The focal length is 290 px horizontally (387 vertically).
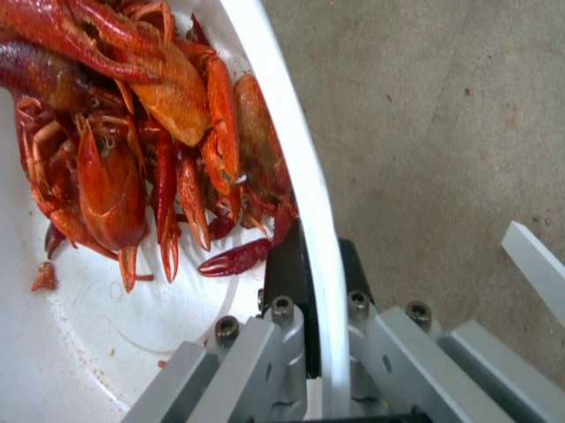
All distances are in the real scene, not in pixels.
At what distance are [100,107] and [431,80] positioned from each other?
0.673 m

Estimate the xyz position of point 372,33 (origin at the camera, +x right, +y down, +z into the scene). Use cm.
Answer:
(20.8, -30.8, 65.8)

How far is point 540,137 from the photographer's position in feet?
1.984

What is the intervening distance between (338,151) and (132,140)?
60.6 centimetres

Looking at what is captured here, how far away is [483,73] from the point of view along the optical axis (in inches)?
24.05

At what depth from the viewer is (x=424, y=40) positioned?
63.1cm

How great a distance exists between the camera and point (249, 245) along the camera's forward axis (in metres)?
0.176

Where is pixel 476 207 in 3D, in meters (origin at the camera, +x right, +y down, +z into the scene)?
(0.448, -0.006, 0.658)

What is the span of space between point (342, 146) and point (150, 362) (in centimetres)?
59.9

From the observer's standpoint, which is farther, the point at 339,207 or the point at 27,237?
the point at 339,207

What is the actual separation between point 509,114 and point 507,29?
0.131m

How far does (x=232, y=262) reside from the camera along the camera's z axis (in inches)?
7.01

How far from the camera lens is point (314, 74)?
0.708 m

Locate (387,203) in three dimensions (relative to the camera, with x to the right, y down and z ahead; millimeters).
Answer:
(259, -14, 705)

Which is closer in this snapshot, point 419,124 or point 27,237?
point 27,237

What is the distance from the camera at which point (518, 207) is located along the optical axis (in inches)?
25.06

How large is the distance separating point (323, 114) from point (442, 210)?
332mm

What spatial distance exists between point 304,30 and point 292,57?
2.27 inches

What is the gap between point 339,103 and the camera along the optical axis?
2.290ft

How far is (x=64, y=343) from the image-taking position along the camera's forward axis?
20.1 cm

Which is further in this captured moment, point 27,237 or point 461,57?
point 461,57
